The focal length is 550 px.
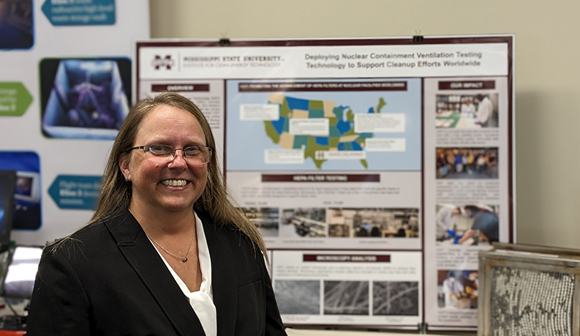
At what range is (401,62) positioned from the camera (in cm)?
244

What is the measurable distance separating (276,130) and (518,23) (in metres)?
1.27

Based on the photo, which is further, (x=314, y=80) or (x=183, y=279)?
(x=314, y=80)

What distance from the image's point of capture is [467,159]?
2412 millimetres

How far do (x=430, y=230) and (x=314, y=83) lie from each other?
0.82 metres

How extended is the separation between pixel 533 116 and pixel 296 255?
4.31 ft

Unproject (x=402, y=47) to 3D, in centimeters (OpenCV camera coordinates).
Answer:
(49, -52, 243)

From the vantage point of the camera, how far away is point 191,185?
1372 millimetres

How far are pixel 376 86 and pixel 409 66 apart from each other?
6.7 inches

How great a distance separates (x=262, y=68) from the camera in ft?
8.16

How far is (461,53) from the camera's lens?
7.88 feet

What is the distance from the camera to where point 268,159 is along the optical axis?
2.50 metres

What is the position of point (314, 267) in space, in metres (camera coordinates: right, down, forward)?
(0.11, 0.44, 2.48)

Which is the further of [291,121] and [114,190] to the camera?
[291,121]

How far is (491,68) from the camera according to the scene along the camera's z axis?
7.85 feet

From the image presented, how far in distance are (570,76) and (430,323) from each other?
132 centimetres

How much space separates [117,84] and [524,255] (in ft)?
6.69

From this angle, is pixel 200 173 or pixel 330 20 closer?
pixel 200 173

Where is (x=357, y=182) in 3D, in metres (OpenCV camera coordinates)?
(0.30, 0.06, 2.46)

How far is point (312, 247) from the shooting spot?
2.48m

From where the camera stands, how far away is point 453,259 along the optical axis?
2415 mm
